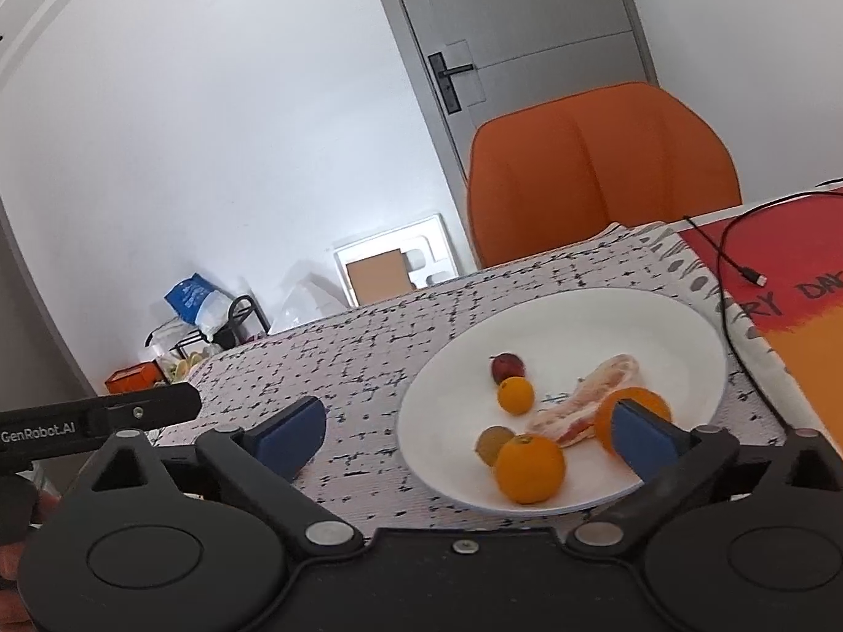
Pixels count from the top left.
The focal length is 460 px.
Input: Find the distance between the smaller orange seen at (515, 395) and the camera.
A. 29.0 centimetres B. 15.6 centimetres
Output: A
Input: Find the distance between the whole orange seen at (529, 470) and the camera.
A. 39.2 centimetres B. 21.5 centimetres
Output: B
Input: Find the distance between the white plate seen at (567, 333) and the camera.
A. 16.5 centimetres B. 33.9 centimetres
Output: B
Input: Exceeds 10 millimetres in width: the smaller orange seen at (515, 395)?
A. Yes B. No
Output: A
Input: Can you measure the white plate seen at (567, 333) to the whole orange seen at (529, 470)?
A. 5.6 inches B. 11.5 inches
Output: A
